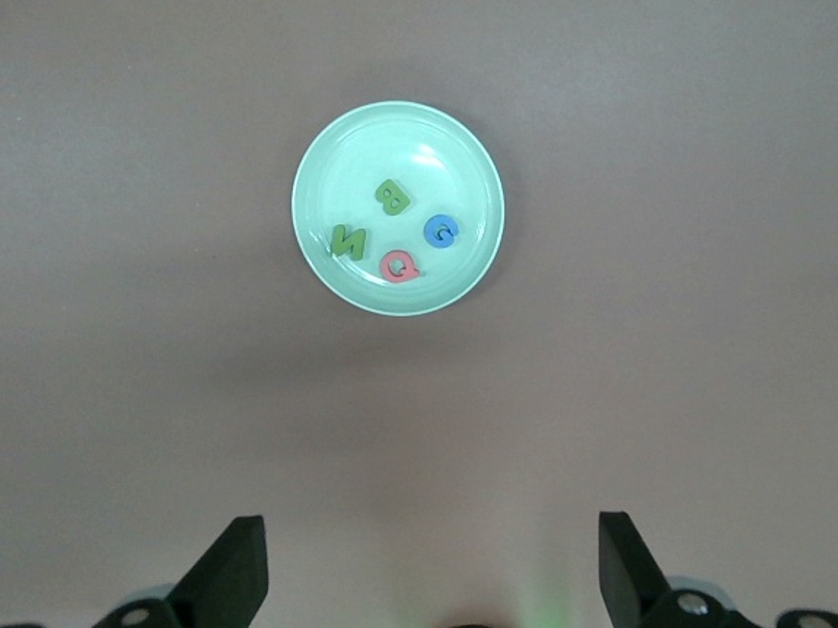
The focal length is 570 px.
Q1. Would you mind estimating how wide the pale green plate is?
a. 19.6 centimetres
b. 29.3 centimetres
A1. a

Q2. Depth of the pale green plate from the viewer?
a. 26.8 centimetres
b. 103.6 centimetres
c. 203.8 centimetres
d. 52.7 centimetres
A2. d

